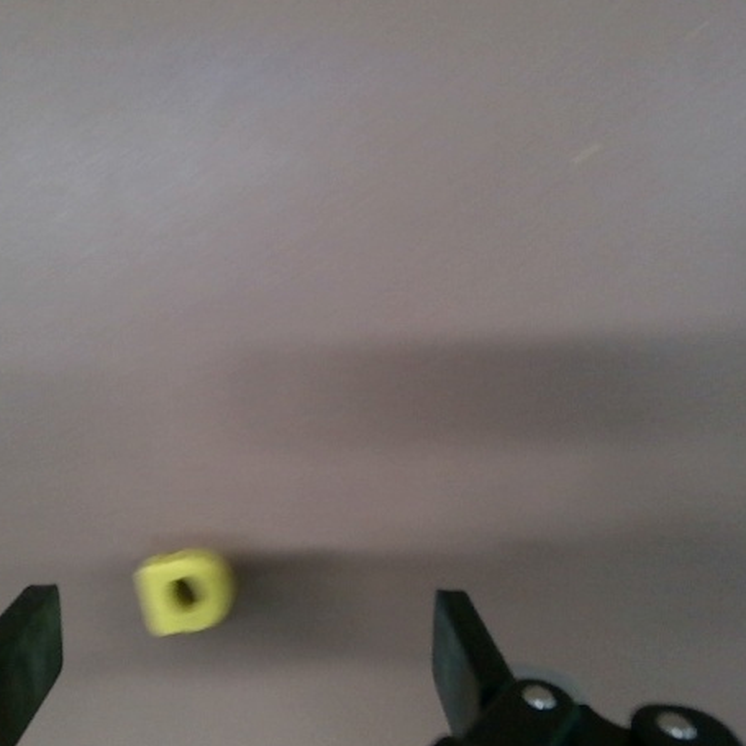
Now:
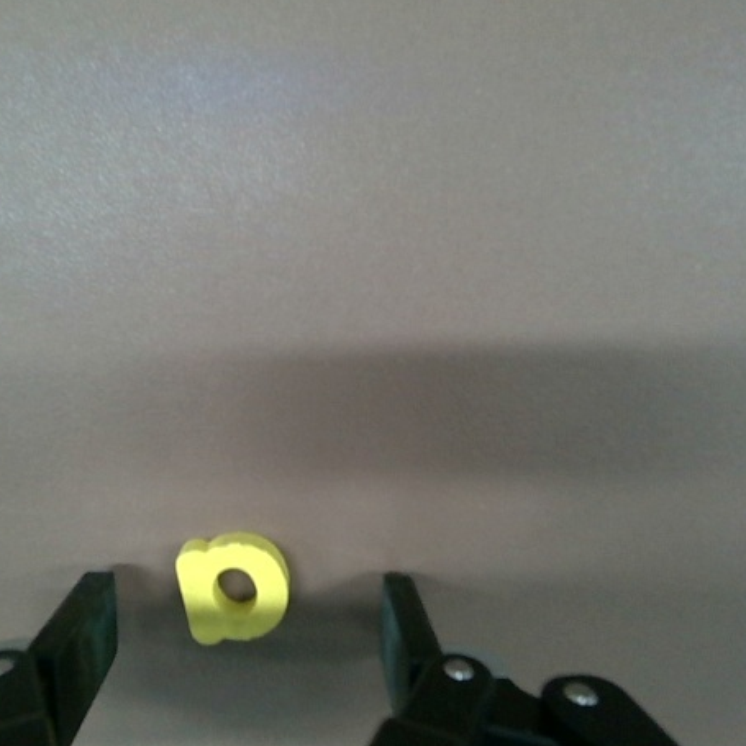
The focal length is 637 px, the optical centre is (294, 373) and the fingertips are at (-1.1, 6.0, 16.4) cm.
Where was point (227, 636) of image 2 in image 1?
[181, 629]
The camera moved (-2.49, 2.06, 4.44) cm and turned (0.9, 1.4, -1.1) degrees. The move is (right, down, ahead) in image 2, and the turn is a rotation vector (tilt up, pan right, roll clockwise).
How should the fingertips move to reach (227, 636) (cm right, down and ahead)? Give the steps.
Same point in image 1: (181, 629)
Lens distortion: small
Without the rotation = (181, 629) rotated by (-0.9, -1.4, 1.1) degrees = (159, 640)
Shift in x = 159 - 227 = -68 px
Pixels from centre = 159 - 294 = -135 px
Depth = (focal length · move right - pixels from centre · move ahead) / shift = (637 · (-2.49) - (-135) · 4.44) / (-68) = (-1586.13 - (-599.4)) / (-68) = -986.73 / (-68) = 14.5 cm
Right of the camera = (x - centre x) · depth / focal length = (227 - 294) · 14.5 / 637 = -1.5 cm
Down from the camera = (y - centre y) · depth / focal length = (636 - 373) · 14.5 / 637 = 6.0 cm
From the fingertips = (right, down, depth) - fingertips = (-1.5, 6.0, 14.5) - (-1.1, 6.0, 16.4) = (-0.4, 0.0, -1.9) cm
Would closing now pinch that exact spot? yes
